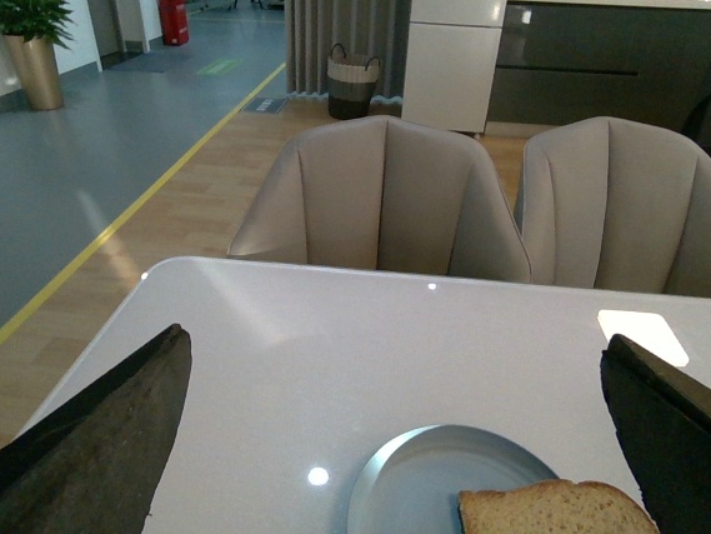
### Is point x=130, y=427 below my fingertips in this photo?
yes

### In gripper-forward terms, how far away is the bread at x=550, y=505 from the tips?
16.0cm

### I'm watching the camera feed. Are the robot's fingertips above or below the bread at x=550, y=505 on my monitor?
above

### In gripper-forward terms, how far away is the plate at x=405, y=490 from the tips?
19.3cm

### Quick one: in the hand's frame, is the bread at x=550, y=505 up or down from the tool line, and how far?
down by 31.3cm

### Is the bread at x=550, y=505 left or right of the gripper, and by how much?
right by 15.4cm

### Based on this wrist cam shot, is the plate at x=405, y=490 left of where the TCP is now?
no

